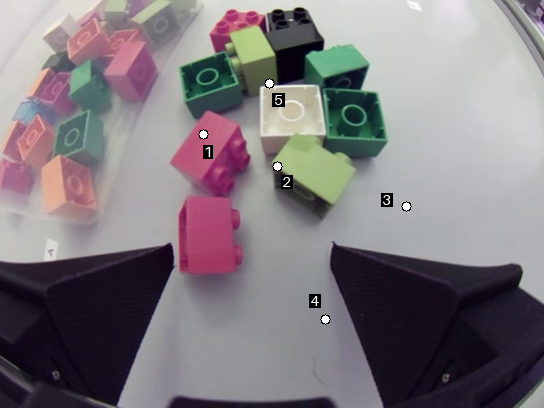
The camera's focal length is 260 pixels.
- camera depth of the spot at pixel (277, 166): 4.2 in
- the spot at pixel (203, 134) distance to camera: 4.4 in
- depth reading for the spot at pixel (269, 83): 5.6 in
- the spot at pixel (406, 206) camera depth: 5.1 in
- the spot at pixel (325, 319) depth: 4.7 in
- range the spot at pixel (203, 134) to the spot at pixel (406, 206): 4.5 in
